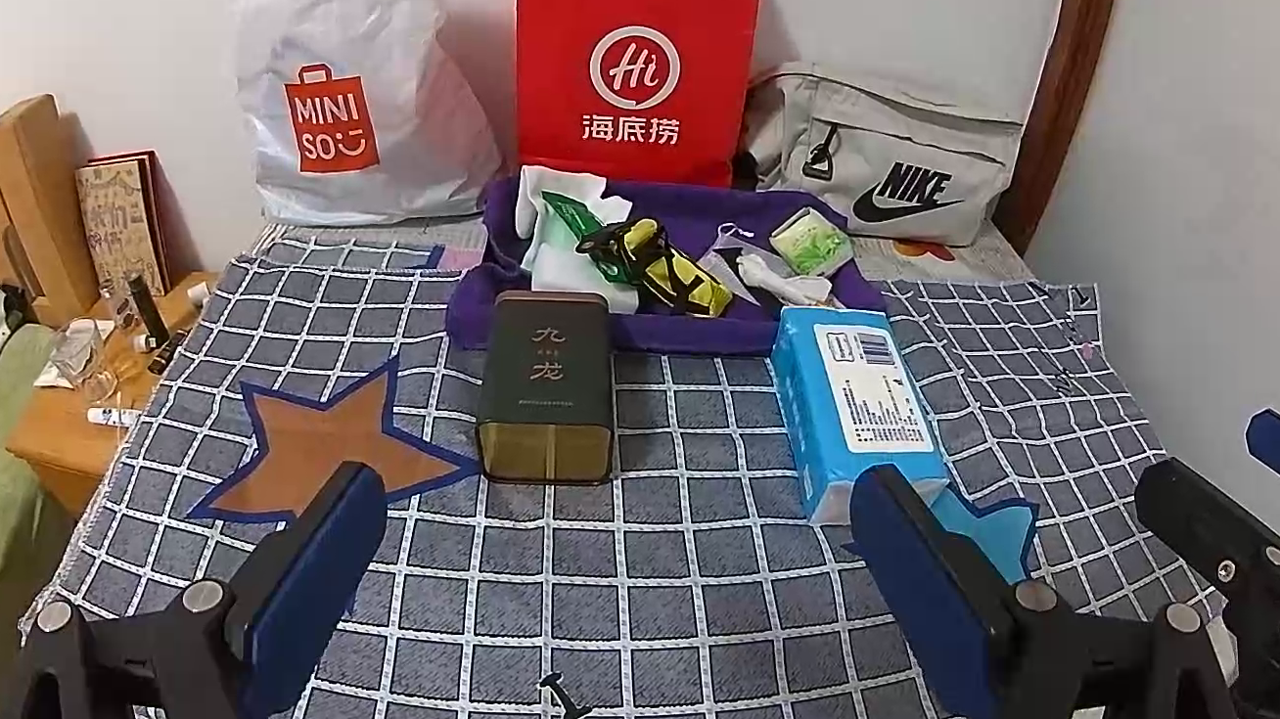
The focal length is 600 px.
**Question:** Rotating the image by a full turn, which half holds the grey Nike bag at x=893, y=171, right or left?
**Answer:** Right

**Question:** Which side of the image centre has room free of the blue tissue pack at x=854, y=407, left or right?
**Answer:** Left

